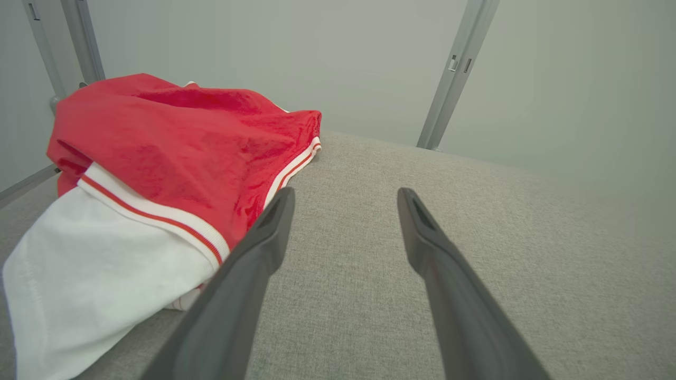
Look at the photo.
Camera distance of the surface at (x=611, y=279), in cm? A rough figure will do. 25
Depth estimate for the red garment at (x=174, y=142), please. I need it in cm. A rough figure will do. 21
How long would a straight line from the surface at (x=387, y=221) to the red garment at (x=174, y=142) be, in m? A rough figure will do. 0.21
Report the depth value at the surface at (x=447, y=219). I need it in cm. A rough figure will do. 29
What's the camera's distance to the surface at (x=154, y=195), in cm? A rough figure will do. 18
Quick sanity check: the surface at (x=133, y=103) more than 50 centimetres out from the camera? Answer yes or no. No
